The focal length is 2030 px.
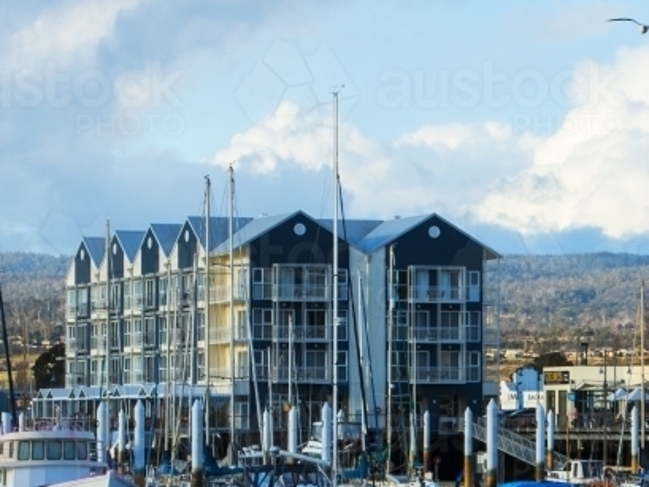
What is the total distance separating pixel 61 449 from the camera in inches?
2661

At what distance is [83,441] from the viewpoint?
67771 mm

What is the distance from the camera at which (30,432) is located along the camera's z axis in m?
67.5

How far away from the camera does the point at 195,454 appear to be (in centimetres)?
6560

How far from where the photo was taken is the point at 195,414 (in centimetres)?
6722

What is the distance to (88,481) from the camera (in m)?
64.9

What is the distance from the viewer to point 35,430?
68.0 m

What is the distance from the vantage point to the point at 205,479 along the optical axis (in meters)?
76.4
